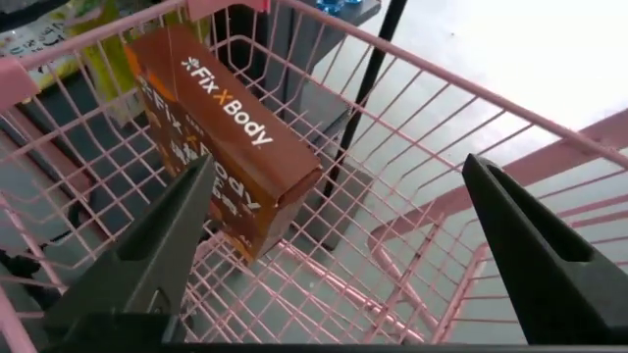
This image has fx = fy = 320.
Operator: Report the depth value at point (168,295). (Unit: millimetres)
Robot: 83 mm
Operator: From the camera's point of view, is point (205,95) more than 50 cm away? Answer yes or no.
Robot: No
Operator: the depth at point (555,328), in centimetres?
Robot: 7.3 cm
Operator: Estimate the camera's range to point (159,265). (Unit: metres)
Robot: 0.079 m
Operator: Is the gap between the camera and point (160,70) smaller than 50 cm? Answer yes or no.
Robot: Yes
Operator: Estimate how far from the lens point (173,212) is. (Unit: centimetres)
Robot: 9.2 cm
